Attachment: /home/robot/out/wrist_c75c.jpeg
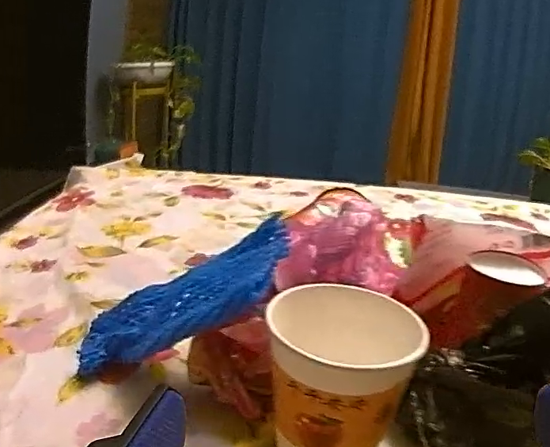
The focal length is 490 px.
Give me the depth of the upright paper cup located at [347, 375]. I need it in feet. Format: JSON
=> {"answer_ft": 0.6}
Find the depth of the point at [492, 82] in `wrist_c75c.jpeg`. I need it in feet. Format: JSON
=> {"answer_ft": 10.0}
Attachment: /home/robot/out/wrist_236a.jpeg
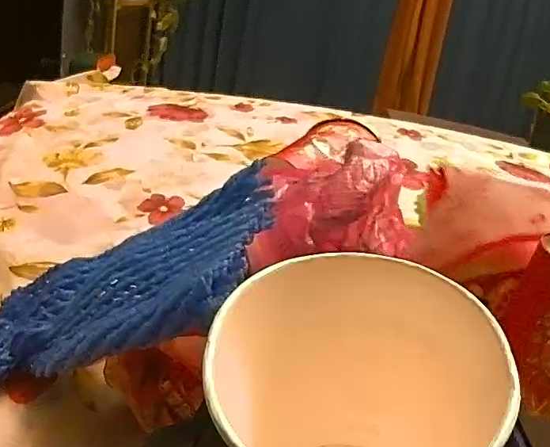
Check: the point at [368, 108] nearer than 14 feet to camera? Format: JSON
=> {"answer": true}
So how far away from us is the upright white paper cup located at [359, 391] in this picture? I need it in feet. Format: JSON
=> {"answer_ft": 0.4}
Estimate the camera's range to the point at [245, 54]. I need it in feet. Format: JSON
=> {"answer_ft": 10.2}
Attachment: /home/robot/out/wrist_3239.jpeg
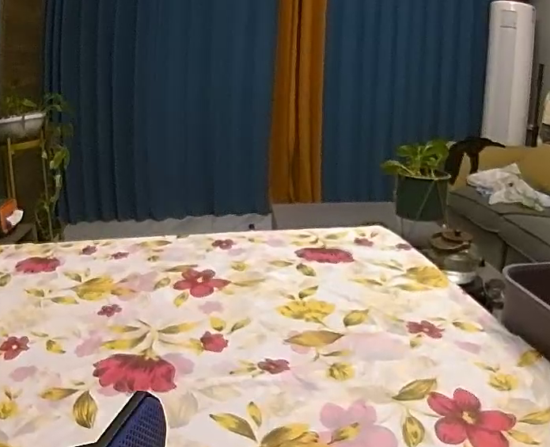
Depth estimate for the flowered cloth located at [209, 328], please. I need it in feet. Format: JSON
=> {"answer_ft": 1.6}
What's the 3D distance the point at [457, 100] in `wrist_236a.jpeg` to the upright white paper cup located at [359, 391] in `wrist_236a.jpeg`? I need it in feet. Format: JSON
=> {"answer_ft": 10.9}
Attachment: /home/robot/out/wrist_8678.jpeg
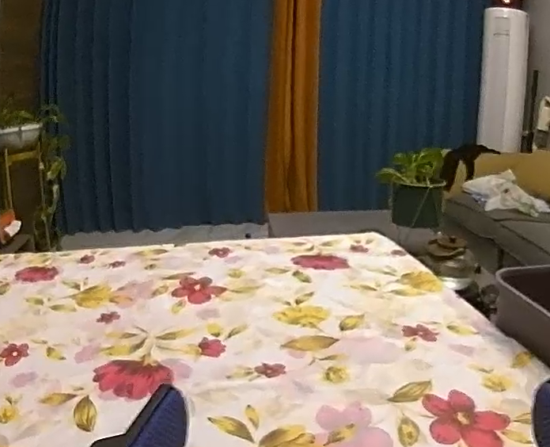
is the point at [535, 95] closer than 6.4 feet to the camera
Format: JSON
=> {"answer": false}
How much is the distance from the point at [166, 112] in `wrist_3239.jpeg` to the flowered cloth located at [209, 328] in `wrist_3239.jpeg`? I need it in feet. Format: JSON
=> {"answer_ft": 9.7}
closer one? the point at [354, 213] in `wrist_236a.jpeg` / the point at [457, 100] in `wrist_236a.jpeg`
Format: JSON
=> {"answer": "point at [354, 213] in `wrist_236a.jpeg`"}
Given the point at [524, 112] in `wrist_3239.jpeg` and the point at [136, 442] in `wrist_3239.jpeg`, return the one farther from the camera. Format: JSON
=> {"answer": "point at [524, 112] in `wrist_3239.jpeg`"}
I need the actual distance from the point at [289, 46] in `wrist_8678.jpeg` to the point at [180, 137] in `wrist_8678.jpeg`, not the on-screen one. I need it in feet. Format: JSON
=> {"answer_ft": 3.2}
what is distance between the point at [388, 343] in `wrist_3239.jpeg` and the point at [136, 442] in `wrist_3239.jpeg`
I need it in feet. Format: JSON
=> {"answer_ft": 1.2}
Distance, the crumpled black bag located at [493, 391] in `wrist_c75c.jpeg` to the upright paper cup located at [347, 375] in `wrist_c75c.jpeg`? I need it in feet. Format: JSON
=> {"answer_ft": 0.2}
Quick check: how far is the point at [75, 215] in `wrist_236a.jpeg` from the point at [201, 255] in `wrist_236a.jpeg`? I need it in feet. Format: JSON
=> {"answer_ft": 0.7}
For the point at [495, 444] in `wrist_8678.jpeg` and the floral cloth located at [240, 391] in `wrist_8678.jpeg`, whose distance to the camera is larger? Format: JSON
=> {"answer": "floral cloth located at [240, 391] in `wrist_8678.jpeg`"}
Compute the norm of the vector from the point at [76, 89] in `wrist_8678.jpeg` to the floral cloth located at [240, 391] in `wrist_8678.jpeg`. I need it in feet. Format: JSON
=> {"answer_ft": 10.7}
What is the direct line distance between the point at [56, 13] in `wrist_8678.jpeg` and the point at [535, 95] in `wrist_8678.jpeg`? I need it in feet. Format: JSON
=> {"answer_ft": 11.8}
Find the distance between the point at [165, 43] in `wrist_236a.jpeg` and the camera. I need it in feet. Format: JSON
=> {"answer_ft": 7.1}
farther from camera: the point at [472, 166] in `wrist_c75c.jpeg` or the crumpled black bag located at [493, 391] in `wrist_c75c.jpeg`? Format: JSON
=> {"answer": "point at [472, 166] in `wrist_c75c.jpeg`"}
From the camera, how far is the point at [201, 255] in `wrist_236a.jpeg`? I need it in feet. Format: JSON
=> {"answer_ft": 0.5}
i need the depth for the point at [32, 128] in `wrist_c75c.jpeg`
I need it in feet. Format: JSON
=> {"answer_ft": 5.0}
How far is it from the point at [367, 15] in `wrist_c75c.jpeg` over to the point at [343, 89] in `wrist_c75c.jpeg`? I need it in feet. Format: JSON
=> {"answer_ft": 1.8}
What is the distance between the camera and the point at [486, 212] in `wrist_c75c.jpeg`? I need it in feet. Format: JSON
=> {"answer_ft": 2.2}
